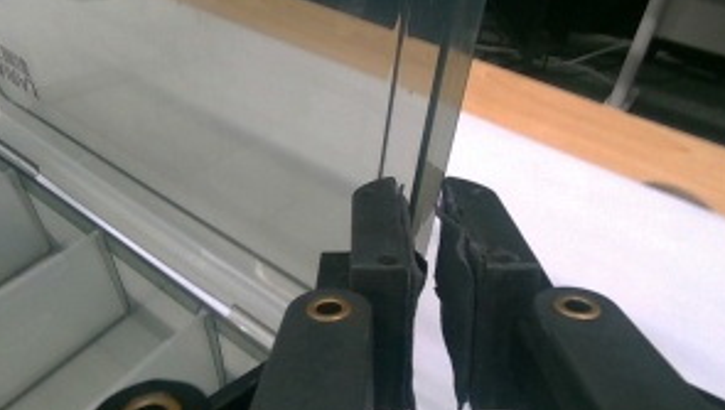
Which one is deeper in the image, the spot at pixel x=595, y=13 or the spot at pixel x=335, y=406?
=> the spot at pixel x=595, y=13
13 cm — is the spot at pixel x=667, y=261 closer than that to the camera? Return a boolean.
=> false
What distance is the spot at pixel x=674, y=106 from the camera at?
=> approximately 158.7 cm
